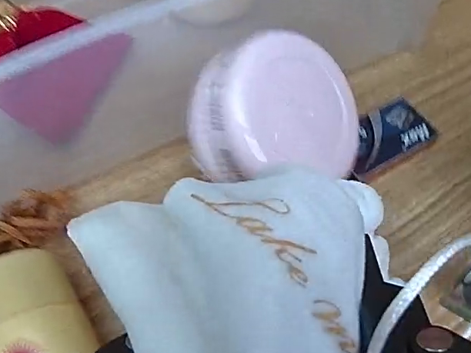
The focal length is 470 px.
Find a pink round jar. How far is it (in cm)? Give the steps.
Position in the image: (277, 111)
Edges: (188, 107), (355, 102)
Span in pixels = √((355 − 188)² + (107 − 102)²) = 167 px
Real span ≈ 5.6 cm
Distance = focal length × real span / span in pixels = 470 × 5.6 / 167 = 15.8 cm
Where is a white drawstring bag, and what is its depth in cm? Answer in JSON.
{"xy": [260, 327], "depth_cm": 7.2}
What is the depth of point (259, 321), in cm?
7.3
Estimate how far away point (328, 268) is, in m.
0.084
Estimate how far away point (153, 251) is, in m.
0.082
